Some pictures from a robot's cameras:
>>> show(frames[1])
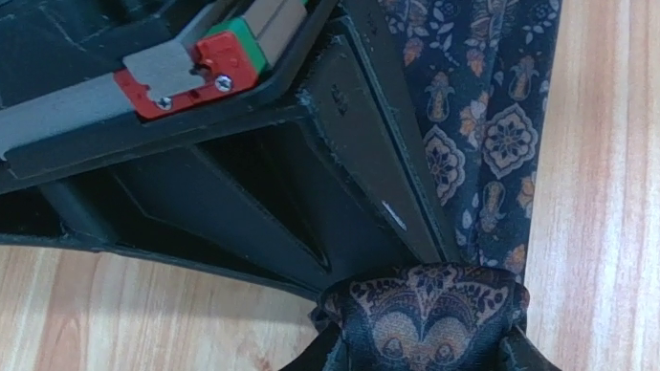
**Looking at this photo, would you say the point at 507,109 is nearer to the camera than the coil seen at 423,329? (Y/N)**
N

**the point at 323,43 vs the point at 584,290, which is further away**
The point at 584,290

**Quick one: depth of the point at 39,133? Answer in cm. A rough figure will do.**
10 centimetres

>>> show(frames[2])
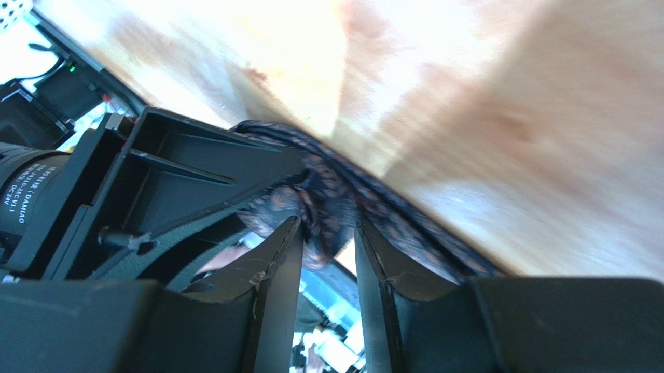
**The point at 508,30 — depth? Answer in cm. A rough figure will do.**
6 centimetres

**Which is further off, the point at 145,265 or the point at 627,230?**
The point at 145,265

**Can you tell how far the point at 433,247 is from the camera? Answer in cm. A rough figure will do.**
14 centimetres

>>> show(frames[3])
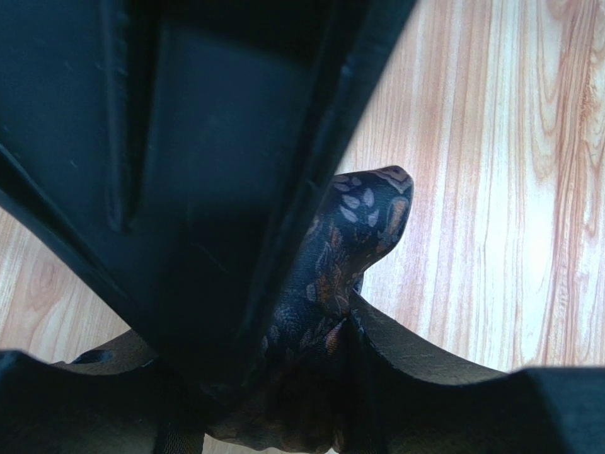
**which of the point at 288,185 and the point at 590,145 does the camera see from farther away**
The point at 590,145

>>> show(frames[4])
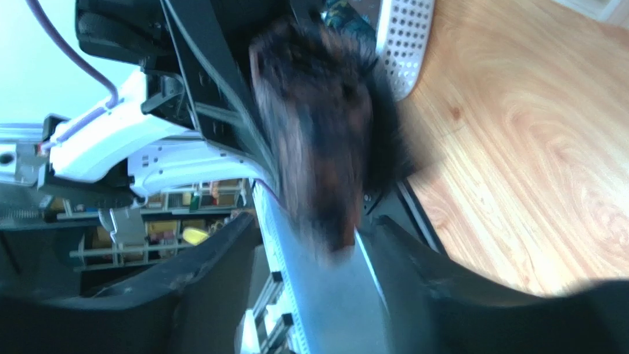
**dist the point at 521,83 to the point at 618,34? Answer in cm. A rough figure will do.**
8 centimetres

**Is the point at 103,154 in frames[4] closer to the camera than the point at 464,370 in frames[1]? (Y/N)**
N

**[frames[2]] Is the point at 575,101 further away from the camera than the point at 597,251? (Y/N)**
N

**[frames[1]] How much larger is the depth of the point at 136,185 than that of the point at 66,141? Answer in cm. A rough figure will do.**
3 centimetres

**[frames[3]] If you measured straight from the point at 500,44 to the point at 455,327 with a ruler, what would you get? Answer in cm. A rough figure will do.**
12 centimetres

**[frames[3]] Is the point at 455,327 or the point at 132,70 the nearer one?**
The point at 132,70

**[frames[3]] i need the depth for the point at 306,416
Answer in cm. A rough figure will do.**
10 centimetres

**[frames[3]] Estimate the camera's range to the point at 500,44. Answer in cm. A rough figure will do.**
18 centimetres

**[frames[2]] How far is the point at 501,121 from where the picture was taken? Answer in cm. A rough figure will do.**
8 centimetres

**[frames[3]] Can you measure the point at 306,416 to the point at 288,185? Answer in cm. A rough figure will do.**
7 centimetres

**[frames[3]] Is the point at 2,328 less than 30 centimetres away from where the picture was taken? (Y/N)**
Y

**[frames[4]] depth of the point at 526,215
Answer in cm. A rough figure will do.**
35 centimetres

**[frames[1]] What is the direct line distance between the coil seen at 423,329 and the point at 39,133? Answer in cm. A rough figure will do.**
8 centimetres

